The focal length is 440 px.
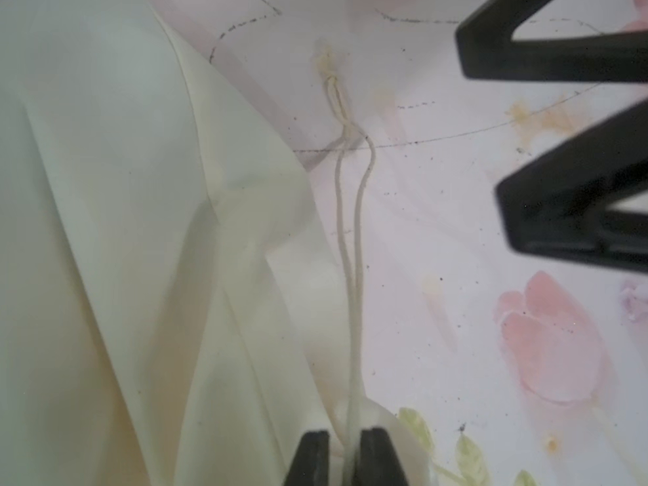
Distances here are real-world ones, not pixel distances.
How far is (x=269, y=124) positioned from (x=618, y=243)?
0.19 m

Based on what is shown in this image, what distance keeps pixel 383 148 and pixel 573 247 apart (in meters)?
0.17

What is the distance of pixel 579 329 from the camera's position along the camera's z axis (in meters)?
0.24

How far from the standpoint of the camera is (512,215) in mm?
77

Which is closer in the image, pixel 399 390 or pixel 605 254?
pixel 605 254

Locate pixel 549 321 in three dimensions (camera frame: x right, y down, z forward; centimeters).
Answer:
(12.4, 3.9, 24.0)

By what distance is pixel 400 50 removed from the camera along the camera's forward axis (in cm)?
24.2

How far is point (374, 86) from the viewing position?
239 mm

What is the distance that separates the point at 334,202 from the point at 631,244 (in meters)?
0.17

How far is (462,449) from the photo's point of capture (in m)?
0.23

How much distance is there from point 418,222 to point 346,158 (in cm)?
5.0

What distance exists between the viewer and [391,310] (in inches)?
9.14

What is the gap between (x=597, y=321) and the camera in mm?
242

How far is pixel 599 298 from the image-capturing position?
24.3cm

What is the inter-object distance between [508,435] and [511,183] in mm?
199

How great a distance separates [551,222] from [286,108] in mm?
181

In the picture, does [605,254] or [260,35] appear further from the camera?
[260,35]

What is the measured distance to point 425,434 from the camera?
0.755ft

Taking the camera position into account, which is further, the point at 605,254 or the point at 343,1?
the point at 343,1

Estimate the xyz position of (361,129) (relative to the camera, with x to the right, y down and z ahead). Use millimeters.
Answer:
(21, -59, 237)

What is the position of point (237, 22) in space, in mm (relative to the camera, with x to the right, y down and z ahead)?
(-47, -113, 235)
